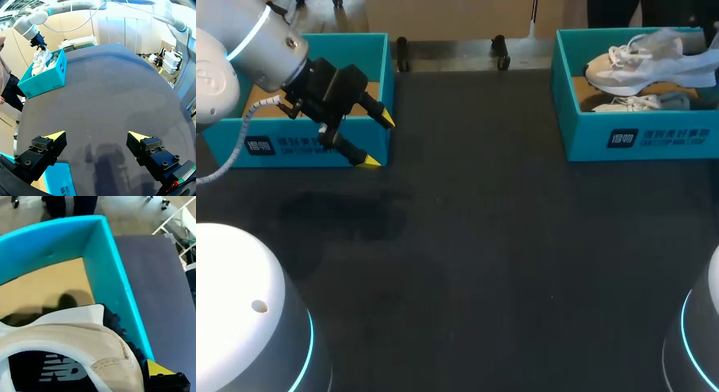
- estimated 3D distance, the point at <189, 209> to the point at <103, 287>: 2070 mm
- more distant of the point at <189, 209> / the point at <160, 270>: the point at <189, 209>
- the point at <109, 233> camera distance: 170 mm
